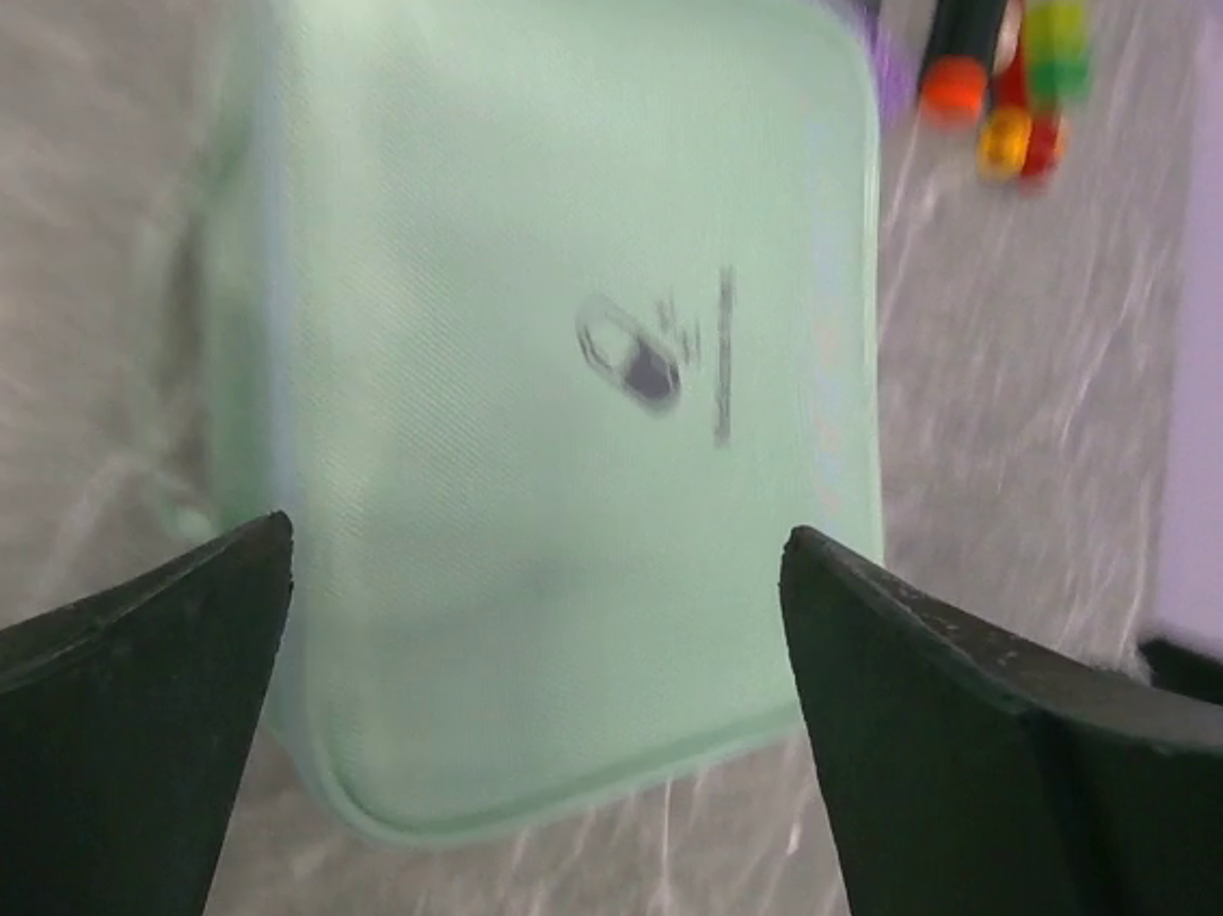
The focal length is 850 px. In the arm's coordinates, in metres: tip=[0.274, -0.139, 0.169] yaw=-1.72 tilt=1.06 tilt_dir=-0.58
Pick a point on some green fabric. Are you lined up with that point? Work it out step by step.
Green fabric: pixel (539, 342)
Spot straight below the gripper: (378, 519)
Gap right in the image ≈ 0.044 m
Gap up in the image ≈ 0.046 m
Image right, in the arm's axes = (cos(yaw), sin(yaw)) = (cos(-1.72), sin(-1.72)) = (-0.149, -0.989)
Image up, in the arm's axes = (-sin(yaw), cos(yaw)) = (0.989, -0.149)
Move = gap right × image right + gap up × image up = 0.044 × (-0.149, -0.989) + 0.046 × (0.989, -0.149) = (0.039, -0.050) m
Goal = tip + move = (0.274, -0.139) + (0.039, -0.050) = (0.313, -0.189) m
Distance to move = √(0.039² + (-0.050)²) = 0.063 m
Lined up (within 0.02 m)? 0.063 ≥ 0.02, so no
